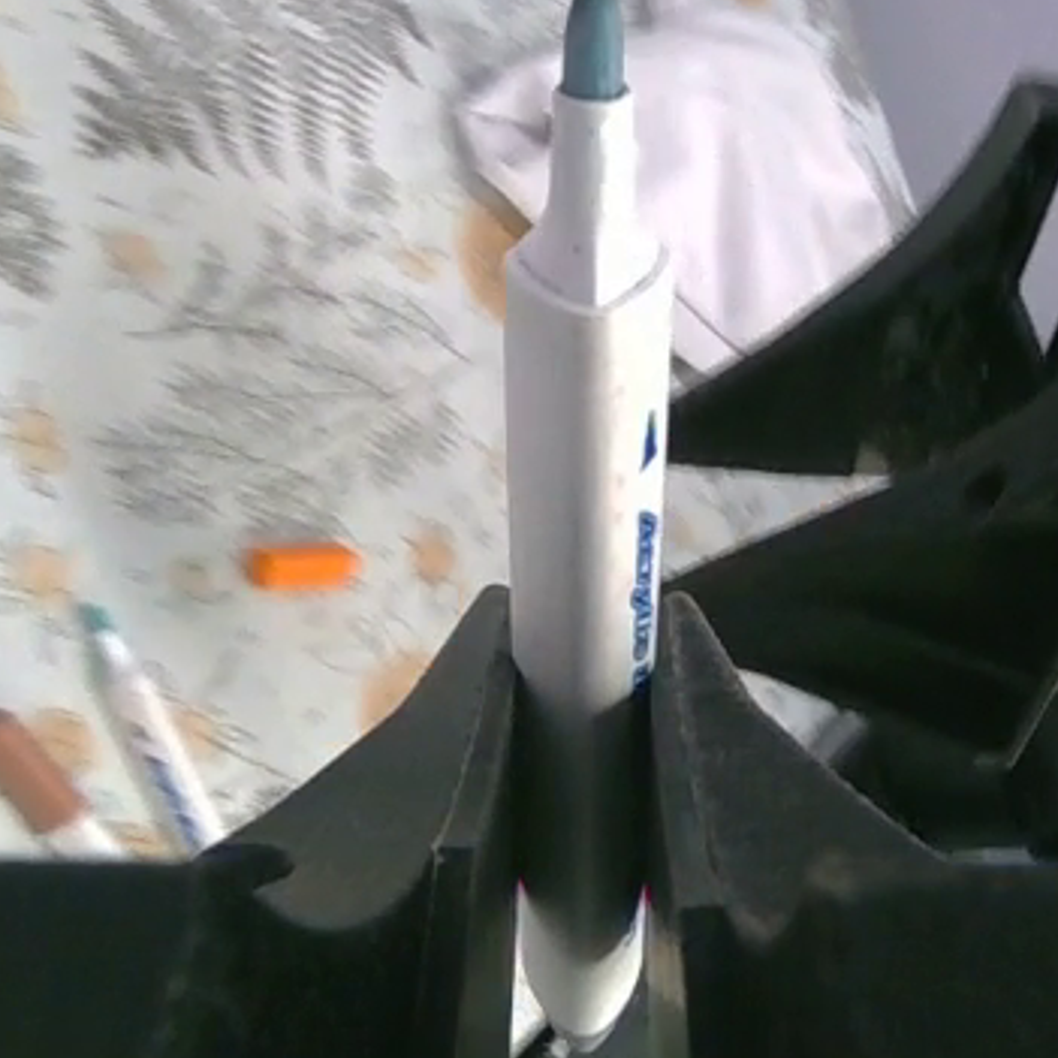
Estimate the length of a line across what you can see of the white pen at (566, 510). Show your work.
Actual size: about 1.2 cm
Edge pixels: (510, 510), (661, 510)
Apparent size = 661 - 510 = 151 px
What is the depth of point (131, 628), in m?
0.339
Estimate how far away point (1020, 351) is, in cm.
28.6
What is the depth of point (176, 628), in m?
0.349
